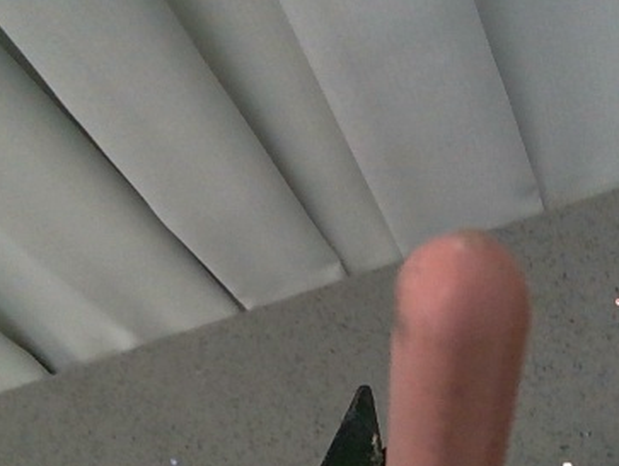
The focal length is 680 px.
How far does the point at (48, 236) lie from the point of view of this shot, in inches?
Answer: About 17.4 in from the camera.
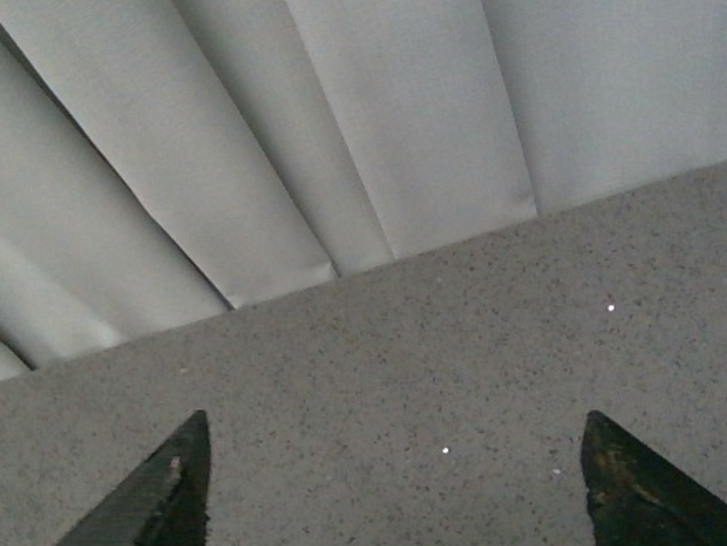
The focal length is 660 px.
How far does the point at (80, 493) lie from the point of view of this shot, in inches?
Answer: About 16.5 in from the camera.
